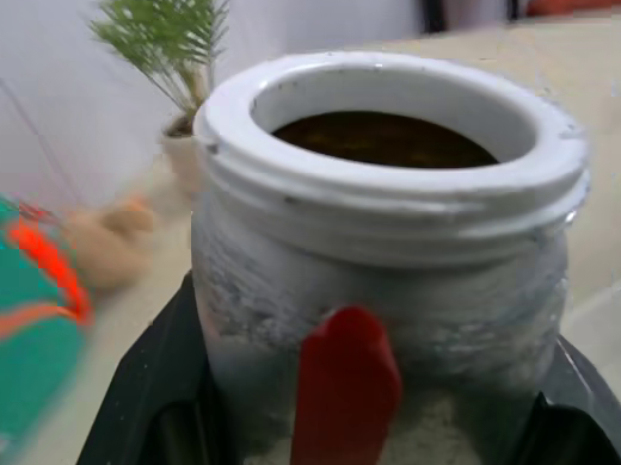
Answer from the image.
The distance between the lens and the spot at pixel 518,125 is 2.4 inches.
The estimated depth of the spot at pixel 479,113 from the camera is 2.5 inches.
Along the camera's viewing axis, the spot at pixel 469,462 is 2.4 inches out.
